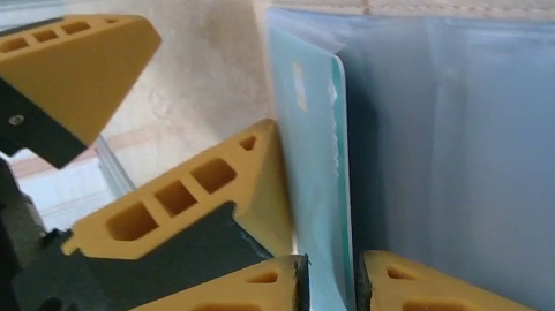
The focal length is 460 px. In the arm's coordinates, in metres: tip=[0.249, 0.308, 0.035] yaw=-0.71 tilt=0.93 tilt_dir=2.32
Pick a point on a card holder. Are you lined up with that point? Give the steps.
Card holder: at (518, 182)
Going straight down, the gripper lands at: (406, 235)
Offset right in the picture ~ 0.025 m
Offset up in the picture ~ 0.027 m
Picture right, in the arm's axes = (cos(yaw), sin(yaw)) = (cos(-0.71), sin(-0.71)) = (0.758, -0.652)
Picture up, in the arm's axes = (-sin(yaw), cos(yaw)) = (0.652, 0.758)
Move = offset right * picture right + offset up * picture up = 0.025 * (0.758, -0.652) + 0.027 * (0.652, 0.758) = (0.037, 0.004) m
Goal = tip + move = (0.249, 0.308) + (0.037, 0.004) = (0.286, 0.312) m
Length of the move = sqrt(0.037**2 + 0.004**2) = 0.037 m
Lined up (within 0.02 m)? 0.037 >= 0.02, so no
